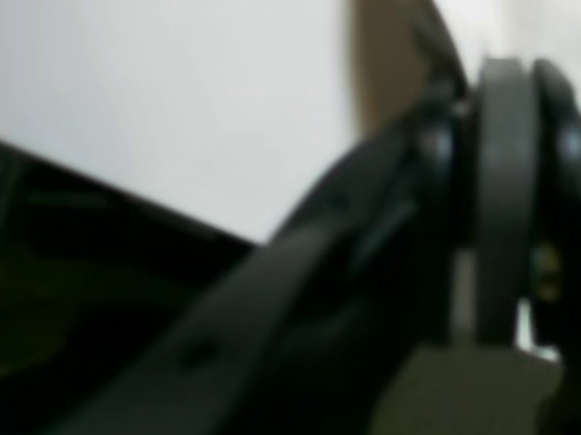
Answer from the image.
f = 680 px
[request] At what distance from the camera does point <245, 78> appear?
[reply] 12.2cm
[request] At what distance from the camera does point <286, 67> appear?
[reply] 12.0cm
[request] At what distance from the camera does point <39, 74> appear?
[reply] 13.1cm
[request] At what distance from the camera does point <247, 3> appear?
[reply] 12.0cm
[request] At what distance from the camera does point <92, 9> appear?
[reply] 12.7cm
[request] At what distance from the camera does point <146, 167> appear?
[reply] 13.0cm
